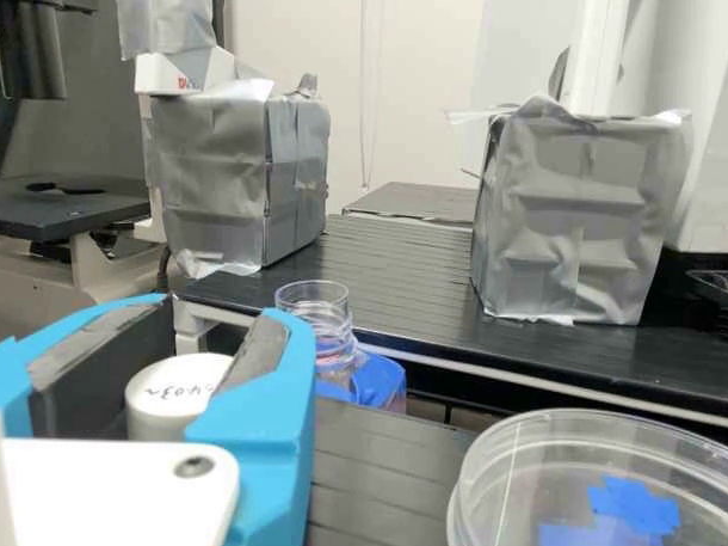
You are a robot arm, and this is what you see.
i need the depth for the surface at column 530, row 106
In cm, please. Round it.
27 cm
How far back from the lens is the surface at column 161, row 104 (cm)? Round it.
35 cm
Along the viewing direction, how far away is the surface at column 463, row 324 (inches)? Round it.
12 in
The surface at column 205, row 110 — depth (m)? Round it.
0.34 m
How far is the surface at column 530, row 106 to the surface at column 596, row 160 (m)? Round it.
0.05 m
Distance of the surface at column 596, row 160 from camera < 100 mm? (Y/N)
N
